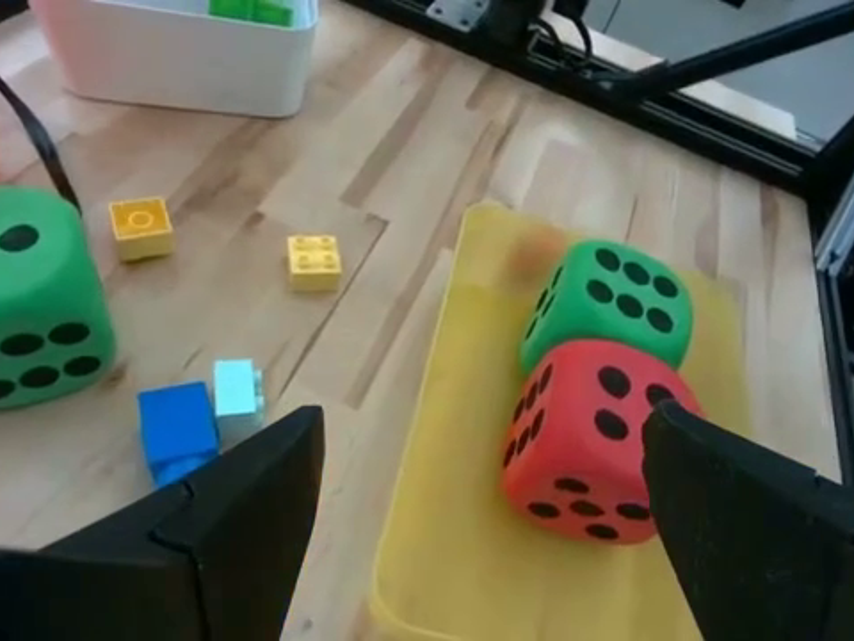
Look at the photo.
For the white bin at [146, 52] versus the yellow tray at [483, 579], the item nearer the tool tip is the yellow tray.
